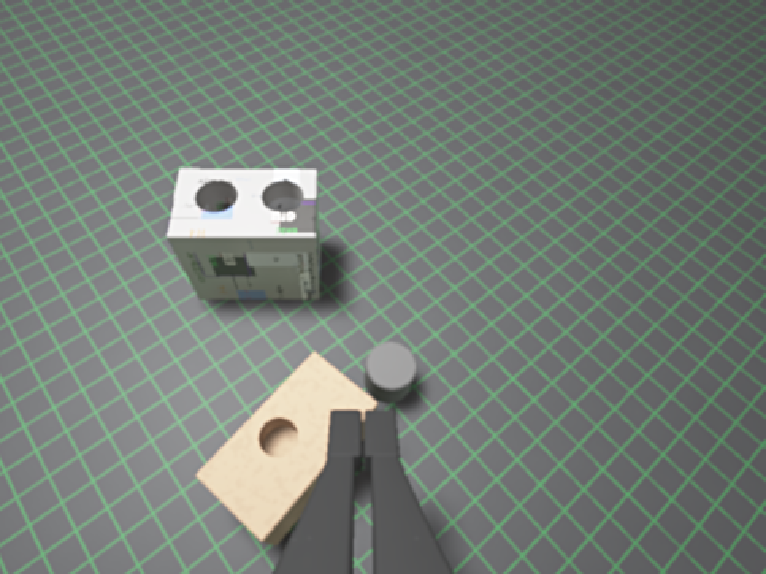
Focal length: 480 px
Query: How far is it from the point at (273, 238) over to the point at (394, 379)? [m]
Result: Approx. 0.079 metres.
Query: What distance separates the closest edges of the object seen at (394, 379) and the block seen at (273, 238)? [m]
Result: Approx. 0.045 metres.
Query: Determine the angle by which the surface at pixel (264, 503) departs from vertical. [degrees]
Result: Approx. 90°.
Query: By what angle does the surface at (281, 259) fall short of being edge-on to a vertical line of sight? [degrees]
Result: Approx. 0°.
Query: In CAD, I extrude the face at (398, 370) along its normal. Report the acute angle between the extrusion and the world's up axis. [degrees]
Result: Approx. 0°.
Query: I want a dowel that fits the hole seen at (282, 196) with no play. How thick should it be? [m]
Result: Approx. 0.019 metres.
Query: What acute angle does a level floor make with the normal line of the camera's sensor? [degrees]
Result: Approx. 59°.
